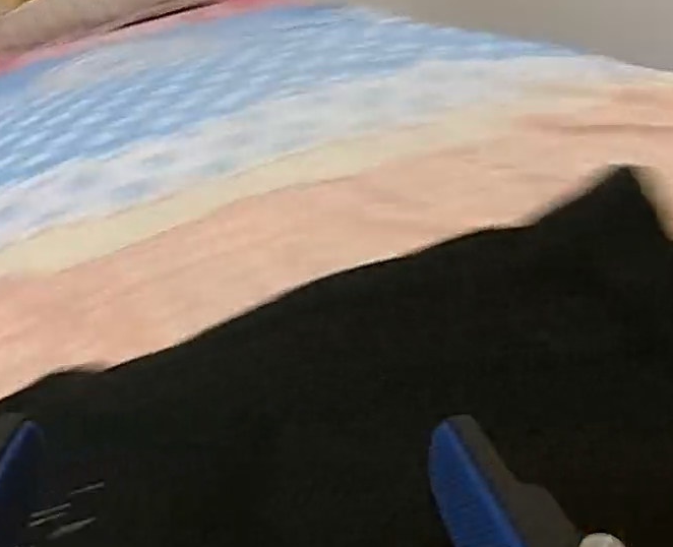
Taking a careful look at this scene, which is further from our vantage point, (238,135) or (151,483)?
(238,135)

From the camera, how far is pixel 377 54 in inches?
31.91

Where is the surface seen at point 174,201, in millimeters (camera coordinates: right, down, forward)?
(-126, -56, 473)

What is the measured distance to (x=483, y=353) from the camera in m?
0.244

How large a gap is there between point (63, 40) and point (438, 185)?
1.251 meters

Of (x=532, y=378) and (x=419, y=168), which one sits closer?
(x=532, y=378)

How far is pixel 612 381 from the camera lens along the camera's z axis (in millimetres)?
226

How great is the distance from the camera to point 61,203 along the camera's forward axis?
49.9cm

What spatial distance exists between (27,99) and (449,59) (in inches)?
25.32

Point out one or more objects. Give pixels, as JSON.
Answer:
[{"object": "black pants", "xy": [383, 483]}]

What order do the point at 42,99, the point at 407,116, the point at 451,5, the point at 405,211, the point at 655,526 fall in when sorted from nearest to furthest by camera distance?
the point at 655,526
the point at 405,211
the point at 407,116
the point at 42,99
the point at 451,5

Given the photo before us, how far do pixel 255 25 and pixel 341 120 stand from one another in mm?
629

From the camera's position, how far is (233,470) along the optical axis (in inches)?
8.04

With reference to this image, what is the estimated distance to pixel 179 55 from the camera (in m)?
0.961

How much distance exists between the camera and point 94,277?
386mm

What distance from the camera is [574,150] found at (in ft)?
1.573

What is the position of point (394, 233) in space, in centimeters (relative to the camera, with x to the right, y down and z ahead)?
(3.7, -2.5, 39.0)

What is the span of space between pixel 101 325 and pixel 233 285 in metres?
0.079
